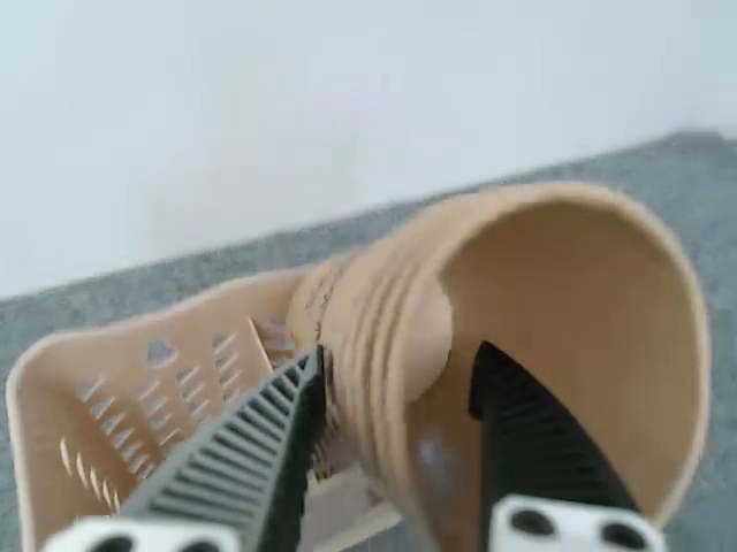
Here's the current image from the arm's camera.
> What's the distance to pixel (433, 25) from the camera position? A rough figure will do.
About 34 centimetres
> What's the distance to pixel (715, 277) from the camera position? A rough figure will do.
About 45 centimetres
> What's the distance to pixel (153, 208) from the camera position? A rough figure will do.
About 34 centimetres
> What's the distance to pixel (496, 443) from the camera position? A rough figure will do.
About 9 centimetres
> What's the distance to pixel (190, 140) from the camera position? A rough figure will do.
About 31 centimetres
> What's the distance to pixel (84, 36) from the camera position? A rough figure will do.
About 25 centimetres
